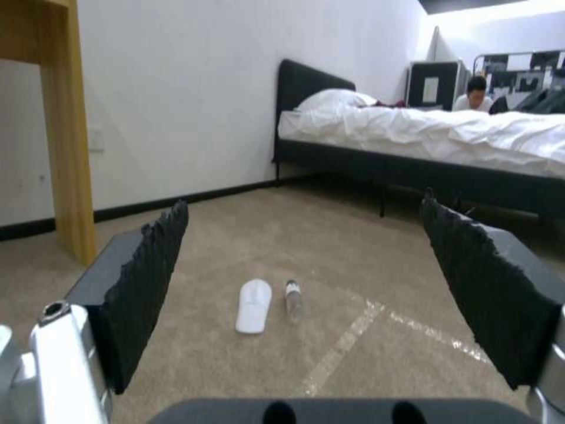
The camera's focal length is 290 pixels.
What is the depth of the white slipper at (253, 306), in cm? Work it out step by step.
Physical size: about 10.0 cm
Edges: (239, 304), (268, 308)
Apparent size = sqrt((268 - 239)^2 + (308 - 304)^2) = 29 px
Distance = focal length * physical size / apparent size = 290 * 10.0 / 29 = 100.0 cm
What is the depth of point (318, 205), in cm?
216.6
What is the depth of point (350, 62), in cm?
344.9
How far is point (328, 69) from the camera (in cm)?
308.2
